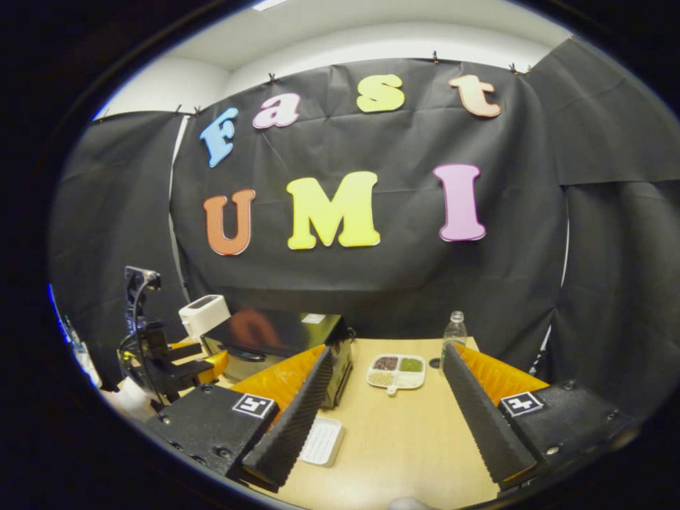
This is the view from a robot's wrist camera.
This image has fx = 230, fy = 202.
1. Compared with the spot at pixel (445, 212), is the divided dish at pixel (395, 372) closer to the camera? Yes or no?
Yes.
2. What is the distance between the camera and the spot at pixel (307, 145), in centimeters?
The camera is 79.0 centimeters from the spot at pixel (307, 145).
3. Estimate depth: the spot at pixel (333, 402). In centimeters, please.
Looks like 43.1 centimeters.
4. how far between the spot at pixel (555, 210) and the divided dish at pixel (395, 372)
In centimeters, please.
It comes to 83.7 centimeters.
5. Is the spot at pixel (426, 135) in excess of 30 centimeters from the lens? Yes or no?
Yes.
